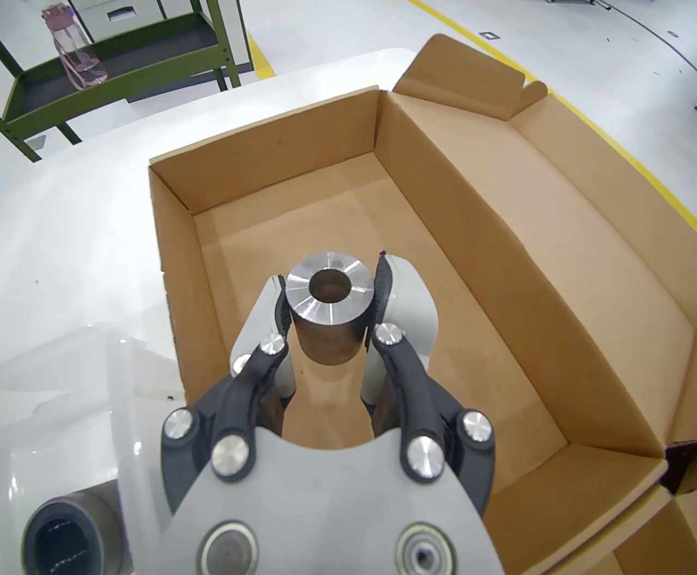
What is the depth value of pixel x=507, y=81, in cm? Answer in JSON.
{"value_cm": 26.3}
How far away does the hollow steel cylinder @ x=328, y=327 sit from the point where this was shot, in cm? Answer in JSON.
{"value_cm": 10.4}
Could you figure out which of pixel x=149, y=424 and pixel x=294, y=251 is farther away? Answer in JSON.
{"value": "pixel x=294, y=251"}
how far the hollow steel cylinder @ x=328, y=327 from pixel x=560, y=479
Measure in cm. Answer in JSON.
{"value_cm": 16.9}
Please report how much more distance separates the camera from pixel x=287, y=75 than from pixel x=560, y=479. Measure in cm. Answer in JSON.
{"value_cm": 21.3}
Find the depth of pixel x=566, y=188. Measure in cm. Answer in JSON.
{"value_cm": 25.9}
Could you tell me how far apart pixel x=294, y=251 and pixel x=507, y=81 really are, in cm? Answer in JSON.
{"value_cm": 29.2}
